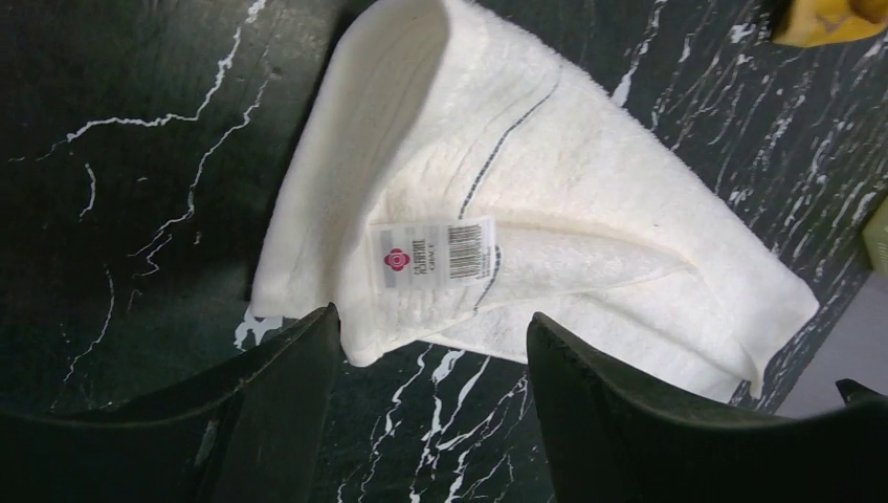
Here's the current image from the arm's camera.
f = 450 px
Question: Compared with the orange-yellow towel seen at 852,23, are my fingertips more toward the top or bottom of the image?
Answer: Bottom.

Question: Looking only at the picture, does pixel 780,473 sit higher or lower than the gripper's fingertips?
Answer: Lower.

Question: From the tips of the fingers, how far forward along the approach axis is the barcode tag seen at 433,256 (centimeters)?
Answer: Approx. 3.3 cm.

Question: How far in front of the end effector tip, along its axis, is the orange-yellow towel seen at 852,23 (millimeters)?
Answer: Approx. 197 mm.

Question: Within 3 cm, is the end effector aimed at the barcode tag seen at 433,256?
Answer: Yes.

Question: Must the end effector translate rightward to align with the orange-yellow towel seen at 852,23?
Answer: Yes.

